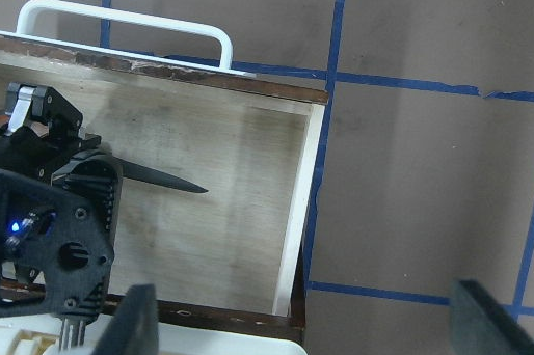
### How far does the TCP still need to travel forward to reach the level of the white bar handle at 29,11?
22.0 centimeters

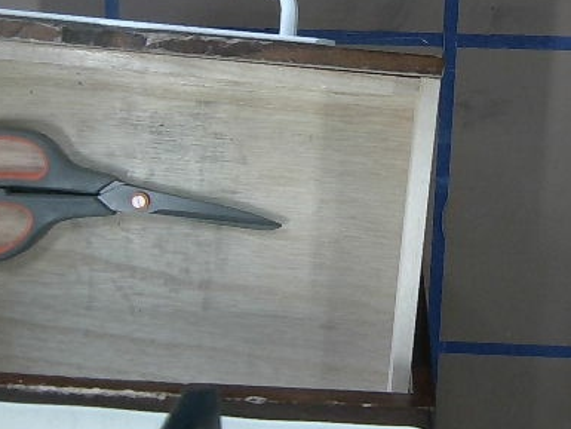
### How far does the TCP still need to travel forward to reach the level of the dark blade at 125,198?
22.5 centimeters

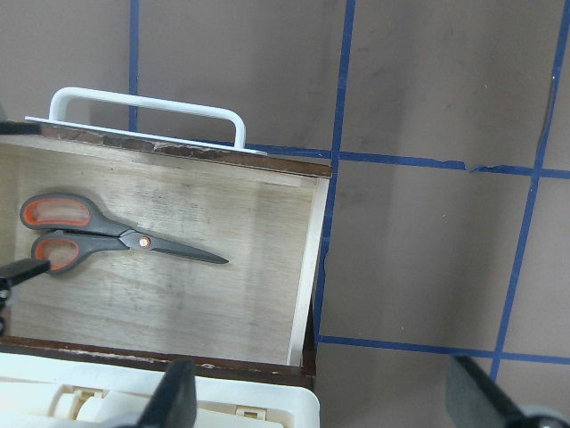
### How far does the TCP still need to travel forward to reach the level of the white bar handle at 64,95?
19.8 centimeters

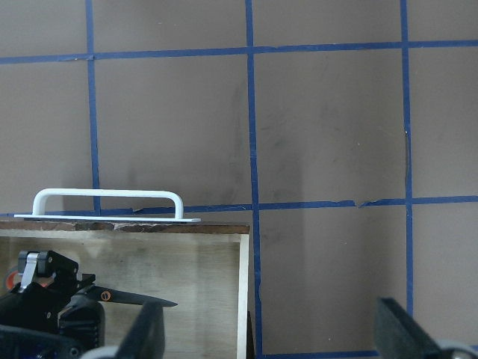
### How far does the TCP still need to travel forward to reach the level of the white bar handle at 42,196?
23.0 centimeters

